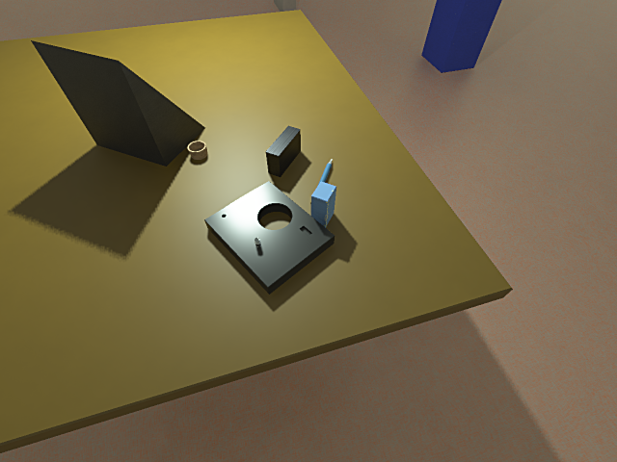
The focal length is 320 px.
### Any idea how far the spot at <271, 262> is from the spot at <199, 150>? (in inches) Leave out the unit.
11.3

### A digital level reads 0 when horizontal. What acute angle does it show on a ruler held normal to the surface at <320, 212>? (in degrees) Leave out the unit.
0

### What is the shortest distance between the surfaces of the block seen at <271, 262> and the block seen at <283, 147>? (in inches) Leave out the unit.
1.3

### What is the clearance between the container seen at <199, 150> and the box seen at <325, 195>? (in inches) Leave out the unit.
9.1

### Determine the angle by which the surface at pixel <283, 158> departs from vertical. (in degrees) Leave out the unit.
1

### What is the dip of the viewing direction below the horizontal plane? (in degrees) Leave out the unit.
53

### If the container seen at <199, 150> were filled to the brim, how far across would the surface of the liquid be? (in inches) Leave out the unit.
1.1

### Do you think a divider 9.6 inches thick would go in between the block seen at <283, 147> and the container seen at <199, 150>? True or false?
False

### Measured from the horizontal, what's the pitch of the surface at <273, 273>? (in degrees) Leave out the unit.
0

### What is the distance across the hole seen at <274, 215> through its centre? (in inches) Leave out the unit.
2.0

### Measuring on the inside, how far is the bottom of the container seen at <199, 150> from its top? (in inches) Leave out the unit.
0.6

